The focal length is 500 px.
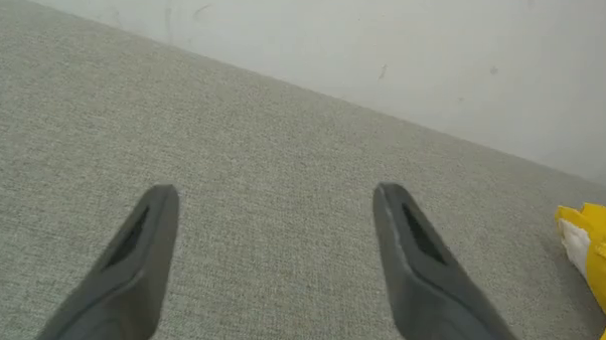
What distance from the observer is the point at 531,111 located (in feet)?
2.08

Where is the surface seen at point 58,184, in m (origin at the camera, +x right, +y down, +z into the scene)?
(-0.120, 0.007, 0.245)

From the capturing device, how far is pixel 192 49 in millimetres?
593

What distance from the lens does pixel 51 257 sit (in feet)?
0.70

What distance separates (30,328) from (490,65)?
0.55 m

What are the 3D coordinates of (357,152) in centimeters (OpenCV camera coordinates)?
(4.0, -1.3, 37.5)

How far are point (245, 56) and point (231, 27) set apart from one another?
39mm

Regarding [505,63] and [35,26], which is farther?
[505,63]

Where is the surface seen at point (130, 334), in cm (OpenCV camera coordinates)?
(-2.9, 2.7, 8.5)

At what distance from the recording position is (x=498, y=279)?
0.991 feet

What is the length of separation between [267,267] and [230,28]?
39.7 cm

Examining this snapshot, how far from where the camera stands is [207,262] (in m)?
0.24

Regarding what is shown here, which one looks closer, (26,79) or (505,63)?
(26,79)

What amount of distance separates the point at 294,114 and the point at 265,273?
178 mm

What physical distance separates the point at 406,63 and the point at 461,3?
0.302ft

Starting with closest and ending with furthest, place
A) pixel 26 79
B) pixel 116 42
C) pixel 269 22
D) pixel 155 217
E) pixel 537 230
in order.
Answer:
pixel 155 217 → pixel 26 79 → pixel 537 230 → pixel 116 42 → pixel 269 22

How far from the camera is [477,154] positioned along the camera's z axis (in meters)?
0.46

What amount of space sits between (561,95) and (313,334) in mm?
528

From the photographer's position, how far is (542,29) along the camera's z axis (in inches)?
22.43

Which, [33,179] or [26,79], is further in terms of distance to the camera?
[26,79]

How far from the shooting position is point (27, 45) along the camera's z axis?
0.35 metres

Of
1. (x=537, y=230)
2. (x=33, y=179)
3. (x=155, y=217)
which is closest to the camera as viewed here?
(x=155, y=217)

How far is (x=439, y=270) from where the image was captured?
82 mm
